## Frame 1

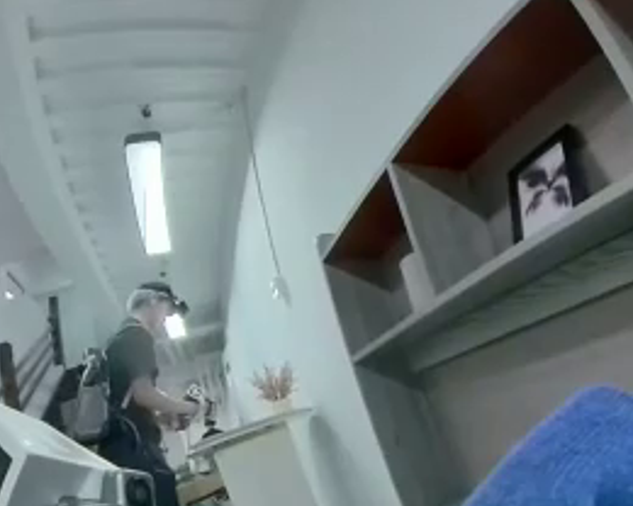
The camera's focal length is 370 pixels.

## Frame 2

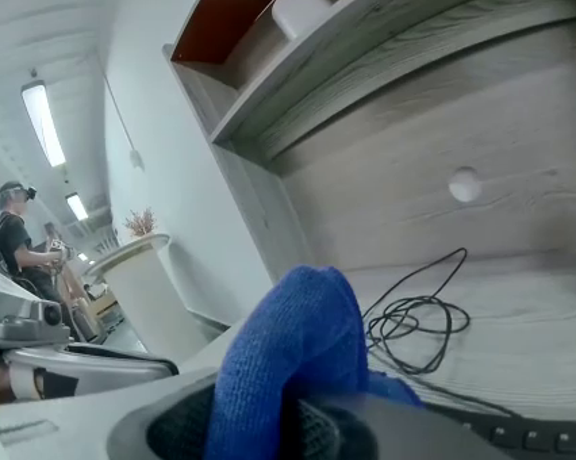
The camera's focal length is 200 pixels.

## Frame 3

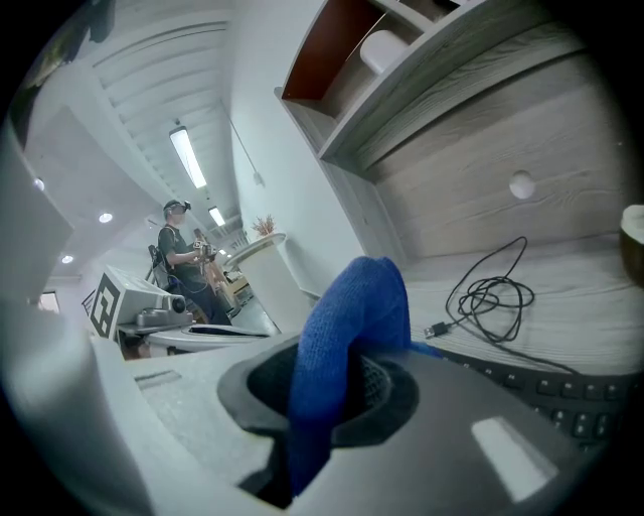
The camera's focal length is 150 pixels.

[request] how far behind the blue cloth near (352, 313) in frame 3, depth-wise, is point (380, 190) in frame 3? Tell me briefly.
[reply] Point (380, 190) in frame 3 sits 0.293 m further back.
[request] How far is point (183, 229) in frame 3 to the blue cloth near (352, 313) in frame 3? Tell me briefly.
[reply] Roughly 4.336 m.
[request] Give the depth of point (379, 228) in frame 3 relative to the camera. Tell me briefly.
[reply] That's 0.366 m.
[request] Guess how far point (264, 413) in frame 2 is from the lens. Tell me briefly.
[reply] Roughly 0.059 m.
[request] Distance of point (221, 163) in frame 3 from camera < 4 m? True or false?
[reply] true
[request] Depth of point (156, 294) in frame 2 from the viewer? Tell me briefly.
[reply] Looks like 0.825 m.
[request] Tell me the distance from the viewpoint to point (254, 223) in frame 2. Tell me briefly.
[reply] It's about 0.367 m away.
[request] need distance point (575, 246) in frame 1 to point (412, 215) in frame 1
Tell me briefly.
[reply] Estimated: 0.222 m.
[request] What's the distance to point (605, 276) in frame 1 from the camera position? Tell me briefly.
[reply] 0.327 m from the camera.
